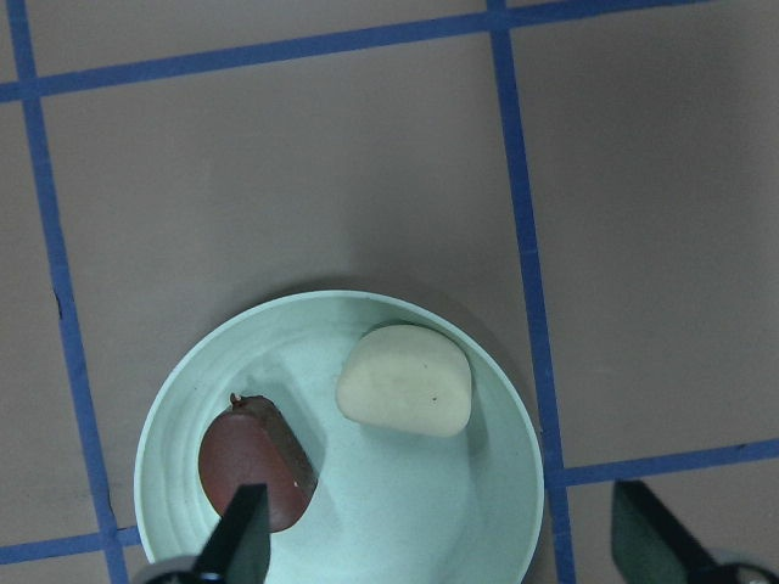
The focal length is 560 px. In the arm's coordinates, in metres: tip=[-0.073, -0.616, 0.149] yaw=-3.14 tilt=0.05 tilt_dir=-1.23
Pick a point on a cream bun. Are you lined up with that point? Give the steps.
Cream bun: pixel (404, 378)
Spot straight below the gripper: (424, 410)
Gap right in the picture: about -0.009 m
Gap up in the picture: about 0.015 m
Picture right, in the arm's axes = (cos(yaw), sin(yaw)) = (cos(-3.14), sin(-3.14)) = (-1.000, -0.002)
Picture up, in the arm's axes = (-sin(yaw), cos(yaw)) = (0.002, -1.000)
Move = gap right * picture right + gap up * picture up = -0.009 * (-1.000, -0.002) + 0.015 * (0.002, -1.000) = (0.009, -0.015) m
Target = tip + move = (-0.073, -0.616) + (0.009, -0.015) = (-0.064, -0.631) m
Distance to move = sqrt(0.009^2 + (-0.015)^2) = 0.017 m
Lined up (within 0.02 m)? 0.017 < 0.02, so yes
